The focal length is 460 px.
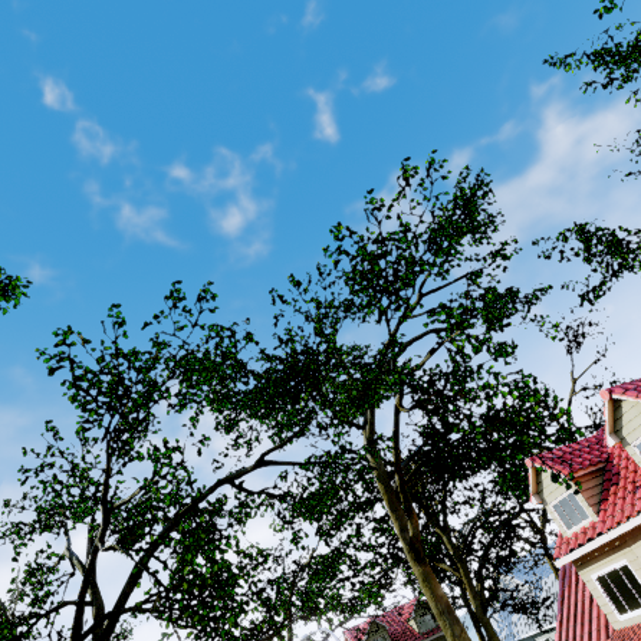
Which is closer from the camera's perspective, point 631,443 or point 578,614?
point 631,443

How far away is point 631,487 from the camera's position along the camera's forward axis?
1573 cm

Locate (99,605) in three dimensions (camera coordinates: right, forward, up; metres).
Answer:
(-5.10, 11.39, -6.46)

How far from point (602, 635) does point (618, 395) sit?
33.2 feet

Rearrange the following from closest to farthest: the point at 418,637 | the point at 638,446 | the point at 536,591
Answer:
the point at 638,446
the point at 418,637
the point at 536,591

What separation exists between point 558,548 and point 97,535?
1646cm

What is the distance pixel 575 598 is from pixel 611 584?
5324 mm

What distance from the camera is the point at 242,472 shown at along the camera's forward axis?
38.8ft

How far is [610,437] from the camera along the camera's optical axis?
15.4 metres

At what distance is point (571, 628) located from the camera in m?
20.7

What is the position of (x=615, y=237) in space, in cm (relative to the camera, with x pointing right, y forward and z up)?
(1582, 2435, 459)

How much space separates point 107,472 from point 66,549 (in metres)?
6.71

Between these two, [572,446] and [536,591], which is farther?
[536,591]

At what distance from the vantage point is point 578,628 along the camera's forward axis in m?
20.2

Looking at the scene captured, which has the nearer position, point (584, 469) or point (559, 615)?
point (584, 469)

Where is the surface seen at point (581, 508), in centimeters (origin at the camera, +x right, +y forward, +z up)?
(939, 1747, -659)

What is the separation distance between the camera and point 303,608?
15.4 m

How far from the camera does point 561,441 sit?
17.3m

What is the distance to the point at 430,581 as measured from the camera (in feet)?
80.5

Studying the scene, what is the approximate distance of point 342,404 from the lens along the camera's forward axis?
11515 mm

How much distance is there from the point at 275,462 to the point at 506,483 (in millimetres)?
19363

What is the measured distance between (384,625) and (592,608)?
31.4 m

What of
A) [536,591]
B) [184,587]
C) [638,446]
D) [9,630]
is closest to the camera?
[184,587]
